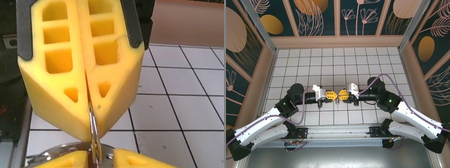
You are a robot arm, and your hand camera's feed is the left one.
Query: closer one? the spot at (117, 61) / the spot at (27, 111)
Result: spot at (117, 61)
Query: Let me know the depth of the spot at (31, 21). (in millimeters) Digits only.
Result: 101
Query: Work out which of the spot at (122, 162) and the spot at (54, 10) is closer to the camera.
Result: spot at (122, 162)
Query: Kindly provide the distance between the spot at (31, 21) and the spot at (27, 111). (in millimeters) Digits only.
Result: 406
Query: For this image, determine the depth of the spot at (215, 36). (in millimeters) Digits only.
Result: 831
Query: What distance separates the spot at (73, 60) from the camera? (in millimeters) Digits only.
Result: 95
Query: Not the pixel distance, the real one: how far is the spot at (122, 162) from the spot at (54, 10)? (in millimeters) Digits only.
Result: 70
